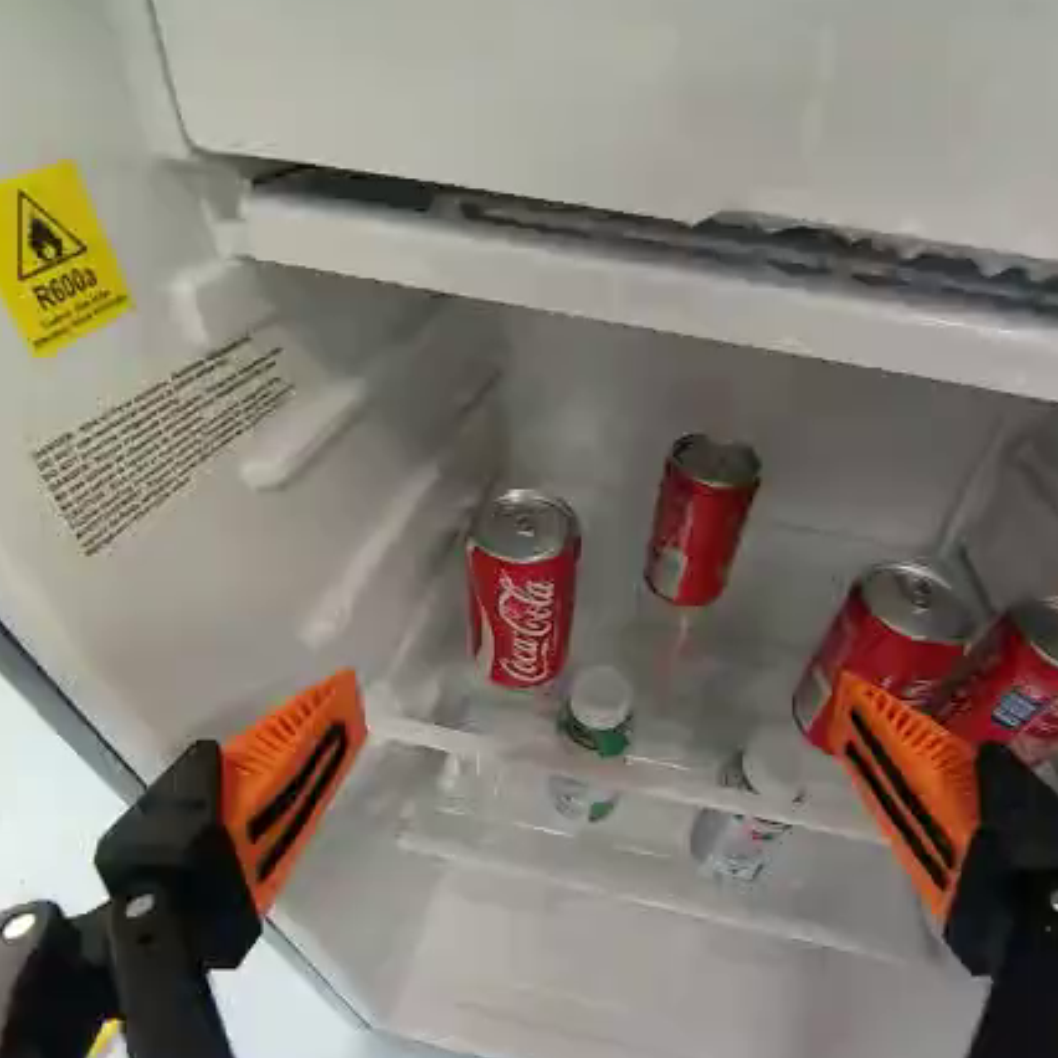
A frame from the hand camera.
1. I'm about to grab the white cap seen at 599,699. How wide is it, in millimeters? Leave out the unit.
40
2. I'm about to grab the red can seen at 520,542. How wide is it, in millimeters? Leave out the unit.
52
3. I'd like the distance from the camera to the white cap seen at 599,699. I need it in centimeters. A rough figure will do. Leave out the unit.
38
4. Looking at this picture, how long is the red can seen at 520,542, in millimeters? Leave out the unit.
110
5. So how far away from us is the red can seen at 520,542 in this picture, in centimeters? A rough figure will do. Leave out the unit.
29
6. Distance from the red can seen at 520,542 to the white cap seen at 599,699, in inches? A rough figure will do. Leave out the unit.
6
